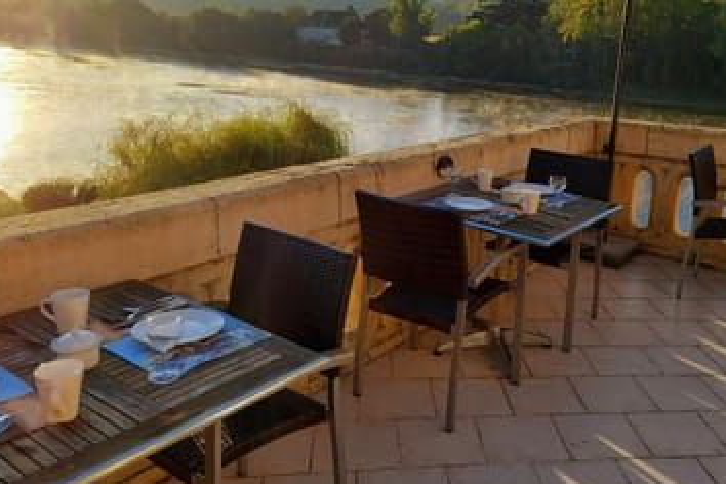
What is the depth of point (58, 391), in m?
0.99
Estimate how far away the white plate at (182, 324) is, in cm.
134.3
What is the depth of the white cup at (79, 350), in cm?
117.2
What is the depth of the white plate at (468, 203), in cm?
252.9
